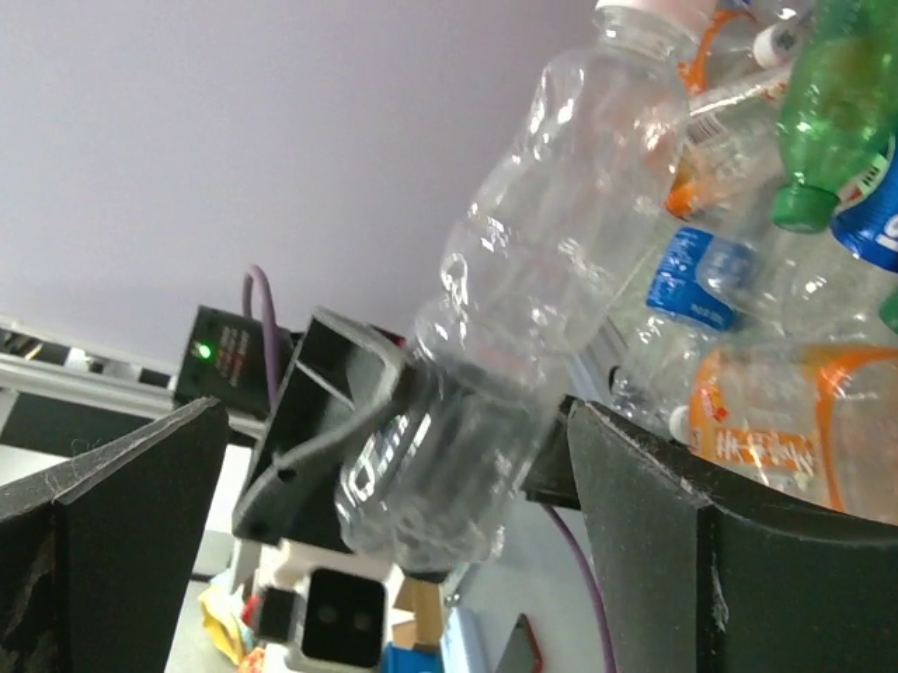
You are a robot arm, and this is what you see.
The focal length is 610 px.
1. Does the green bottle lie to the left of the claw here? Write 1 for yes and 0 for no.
0
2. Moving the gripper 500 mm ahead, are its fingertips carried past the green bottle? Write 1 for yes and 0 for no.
1
